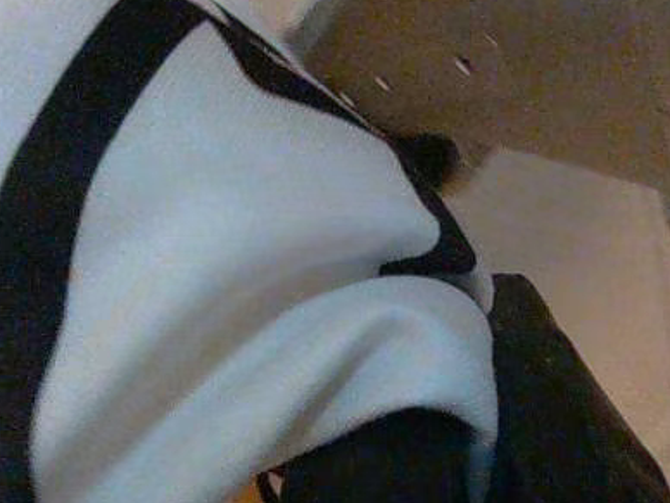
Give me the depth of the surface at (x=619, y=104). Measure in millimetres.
approx. 165 millimetres
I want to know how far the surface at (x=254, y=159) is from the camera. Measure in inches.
approx. 2.5 inches
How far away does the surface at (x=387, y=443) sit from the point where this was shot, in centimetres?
approx. 6.1 centimetres
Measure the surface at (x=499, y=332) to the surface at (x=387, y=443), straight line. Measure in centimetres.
approx. 2.0 centimetres
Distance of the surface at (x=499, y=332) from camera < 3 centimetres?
nope
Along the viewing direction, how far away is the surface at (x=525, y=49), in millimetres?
approx. 176 millimetres
